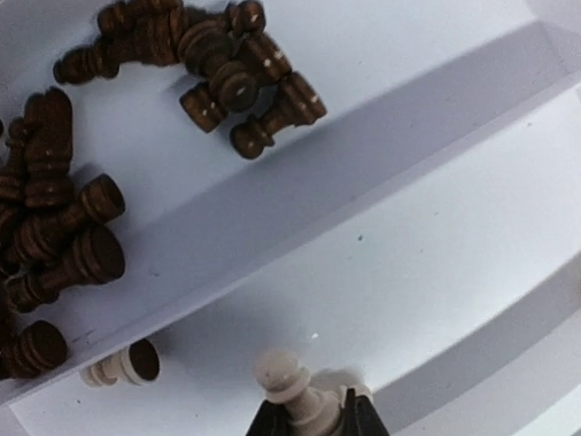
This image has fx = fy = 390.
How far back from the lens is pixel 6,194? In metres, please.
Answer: Approximately 0.104 metres.
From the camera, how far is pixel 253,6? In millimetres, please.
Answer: 103 millimetres or so.
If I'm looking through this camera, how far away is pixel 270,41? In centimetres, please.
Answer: Looks like 10.1 centimetres.
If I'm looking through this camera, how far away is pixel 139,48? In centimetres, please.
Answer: Estimated at 10.4 centimetres.
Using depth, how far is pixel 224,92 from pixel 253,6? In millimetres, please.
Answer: My estimate is 31 millimetres.
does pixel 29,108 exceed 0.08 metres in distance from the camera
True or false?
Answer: True
